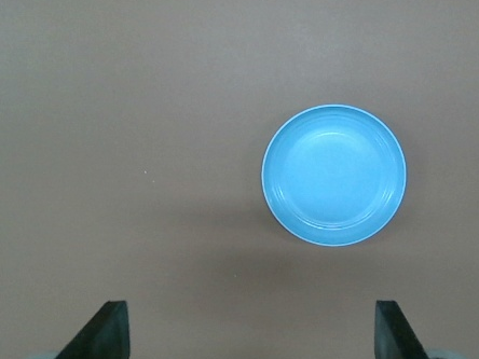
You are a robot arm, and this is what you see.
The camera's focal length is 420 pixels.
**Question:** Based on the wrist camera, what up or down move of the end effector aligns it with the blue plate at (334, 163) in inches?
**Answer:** 0.4 inches up

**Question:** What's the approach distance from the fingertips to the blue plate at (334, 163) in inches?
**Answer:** roughly 16.9 inches

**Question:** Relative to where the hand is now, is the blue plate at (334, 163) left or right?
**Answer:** right

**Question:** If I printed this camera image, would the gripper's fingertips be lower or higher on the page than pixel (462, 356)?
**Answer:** higher

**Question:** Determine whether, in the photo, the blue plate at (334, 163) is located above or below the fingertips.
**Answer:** above

